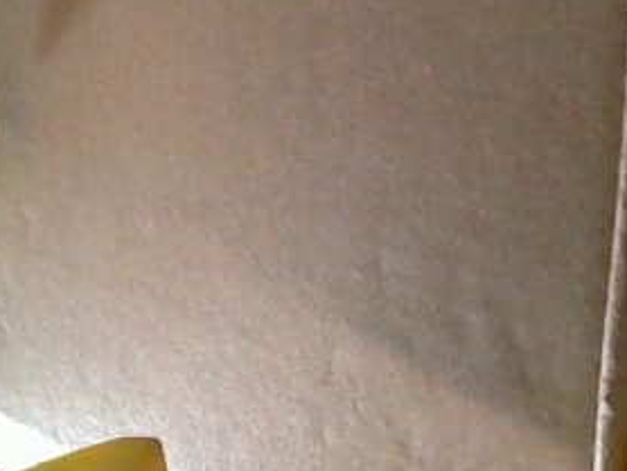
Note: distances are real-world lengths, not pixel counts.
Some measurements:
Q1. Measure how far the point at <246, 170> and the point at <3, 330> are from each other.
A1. roughly 0.073 m

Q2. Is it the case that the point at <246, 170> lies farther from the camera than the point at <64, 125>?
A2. nope

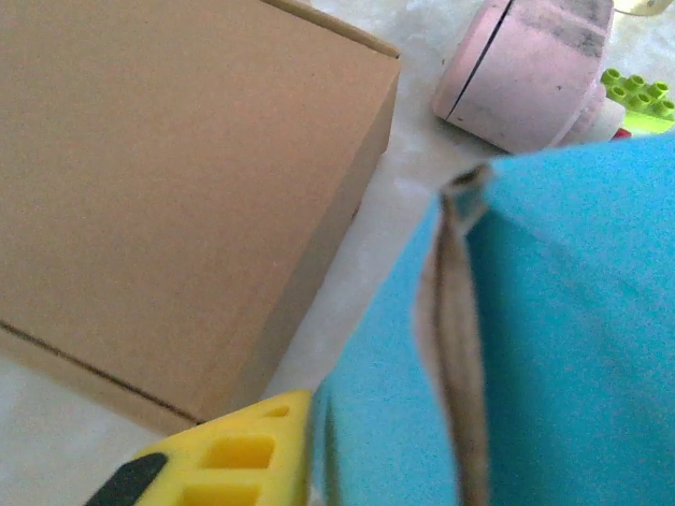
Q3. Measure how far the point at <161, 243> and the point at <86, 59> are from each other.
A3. roughly 0.072 m

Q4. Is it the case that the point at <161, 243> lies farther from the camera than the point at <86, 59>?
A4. nope

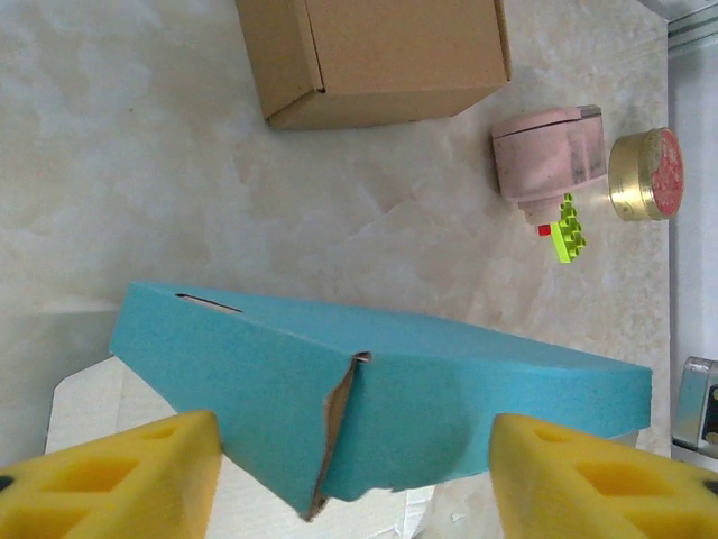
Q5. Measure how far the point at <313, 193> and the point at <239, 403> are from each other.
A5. roughly 0.168 m

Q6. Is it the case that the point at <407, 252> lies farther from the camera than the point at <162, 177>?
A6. yep

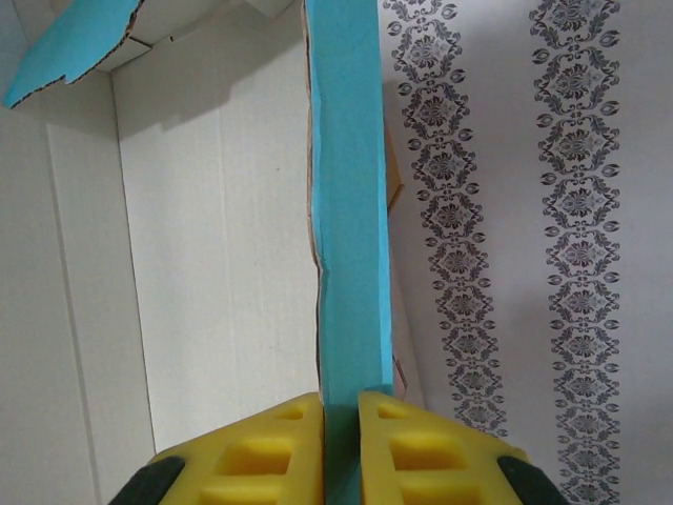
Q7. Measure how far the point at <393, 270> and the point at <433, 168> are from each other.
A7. roughly 0.138 m

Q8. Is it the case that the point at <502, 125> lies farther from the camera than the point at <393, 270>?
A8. nope

